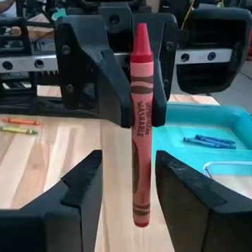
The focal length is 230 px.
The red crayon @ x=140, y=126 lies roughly 24mm from the fingertips.
